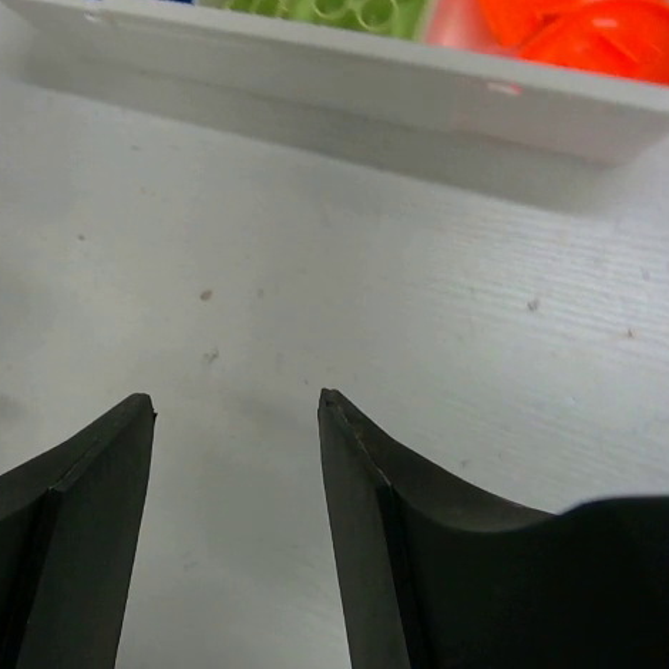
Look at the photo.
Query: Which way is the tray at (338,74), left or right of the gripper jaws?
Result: right
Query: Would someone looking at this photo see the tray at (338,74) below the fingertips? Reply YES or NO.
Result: NO
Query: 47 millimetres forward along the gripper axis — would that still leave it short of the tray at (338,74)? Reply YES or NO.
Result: YES
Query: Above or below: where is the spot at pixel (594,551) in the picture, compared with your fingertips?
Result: below
